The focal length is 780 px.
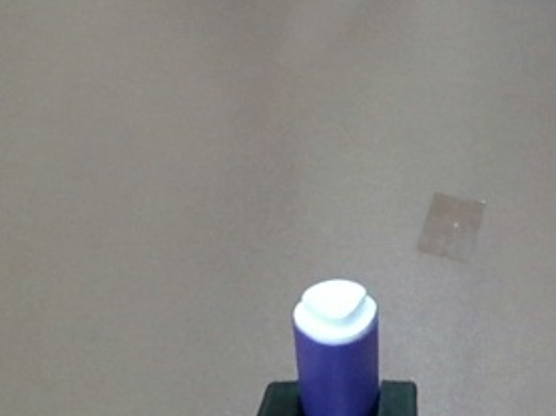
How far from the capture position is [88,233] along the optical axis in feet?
1.26

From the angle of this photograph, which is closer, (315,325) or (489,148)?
(315,325)

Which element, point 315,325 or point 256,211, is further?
point 256,211

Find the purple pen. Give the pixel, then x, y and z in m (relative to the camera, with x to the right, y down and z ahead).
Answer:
(339,397), at (0.012, 0.036, 0.150)

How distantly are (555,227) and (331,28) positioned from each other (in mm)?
161

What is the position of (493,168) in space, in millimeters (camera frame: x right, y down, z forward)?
(97, -18, 341)

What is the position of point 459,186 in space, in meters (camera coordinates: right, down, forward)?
(0.082, -0.010, 0.341)

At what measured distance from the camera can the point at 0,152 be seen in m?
0.42

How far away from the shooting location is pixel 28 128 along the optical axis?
1.398 ft

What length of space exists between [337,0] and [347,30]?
23 millimetres

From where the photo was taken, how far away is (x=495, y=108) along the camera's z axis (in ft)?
1.16

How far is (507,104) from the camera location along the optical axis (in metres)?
0.35

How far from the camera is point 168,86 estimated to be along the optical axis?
0.41m

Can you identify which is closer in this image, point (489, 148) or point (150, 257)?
point (489, 148)

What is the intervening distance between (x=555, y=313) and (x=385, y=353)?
7.0 cm

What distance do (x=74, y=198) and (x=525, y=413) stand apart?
0.23m

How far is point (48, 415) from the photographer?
345 millimetres

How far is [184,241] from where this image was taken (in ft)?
1.20
